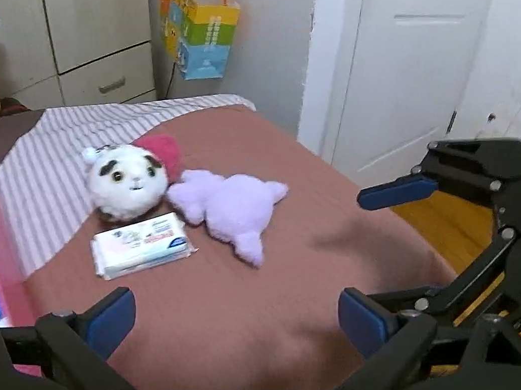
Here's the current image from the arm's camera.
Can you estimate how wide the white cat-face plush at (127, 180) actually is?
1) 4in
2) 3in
2
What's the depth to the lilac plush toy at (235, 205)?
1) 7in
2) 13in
2
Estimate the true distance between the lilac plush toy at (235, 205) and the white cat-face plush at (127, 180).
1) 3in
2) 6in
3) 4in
3
